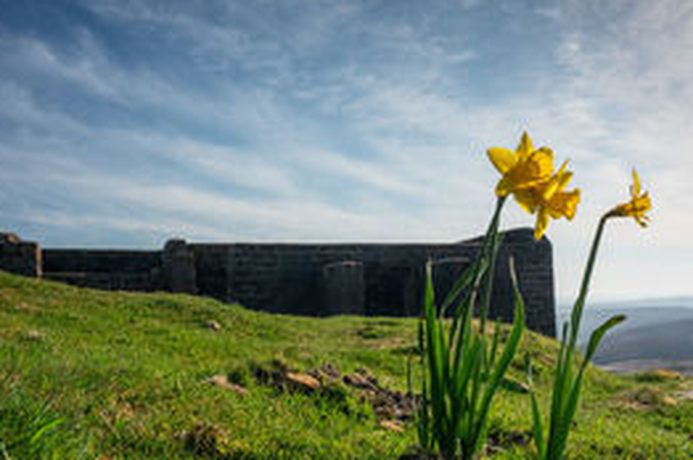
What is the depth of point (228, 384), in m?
4.400
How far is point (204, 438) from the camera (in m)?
2.936
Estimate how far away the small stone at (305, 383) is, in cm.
454.3
